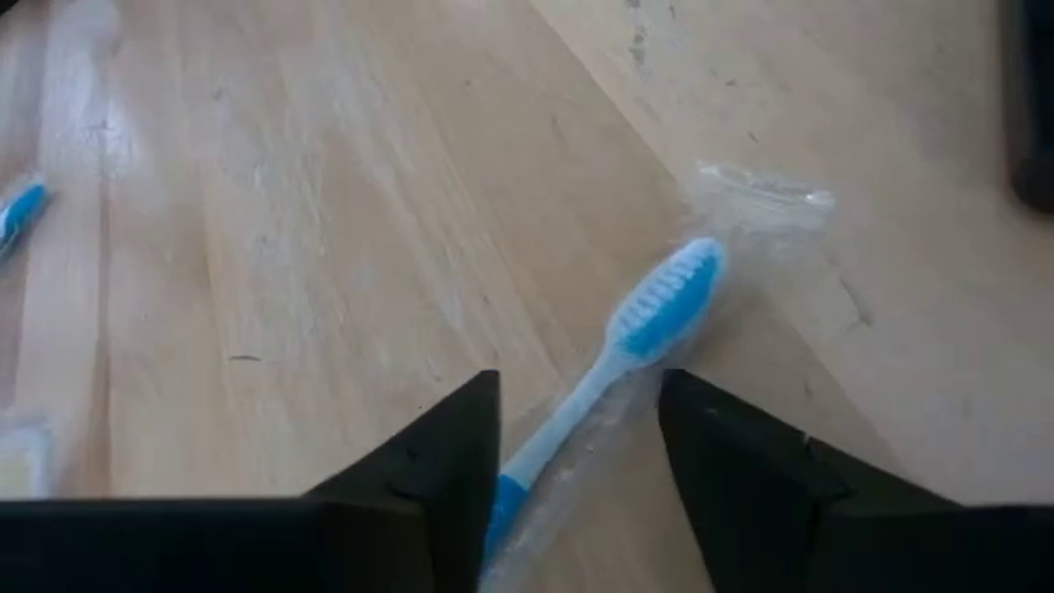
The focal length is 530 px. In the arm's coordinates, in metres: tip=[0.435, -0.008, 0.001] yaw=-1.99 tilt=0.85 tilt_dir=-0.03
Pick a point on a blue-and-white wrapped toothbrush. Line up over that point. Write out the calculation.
Blue-and-white wrapped toothbrush: pixel (634, 336)
Spot straight below the gripper: (581, 388)
Error right in the image ≈ 0.014 m
Error up in the image ≈ 0.006 m
Image right, in the arm's axes = (cos(yaw), sin(yaw)) = (cos(-1.99), sin(-1.99)) = (-0.407, -0.913)
Image up, in the arm's axes = (-sin(yaw), cos(yaw)) = (0.913, -0.407)
Move = error right × image right + error up × image up = 0.014 × (-0.407, -0.913) + 0.006 × (0.913, -0.407) = (0.000, -0.015) m
New position = tip + move = (0.435, -0.008) + (0.000, -0.015) = (0.435, -0.023) m
Distance to move = √(0.000² + (-0.015)²) = 0.015 m
Lined up to begin with (within 0.02 m)? 0.015 < 0.02, so yes
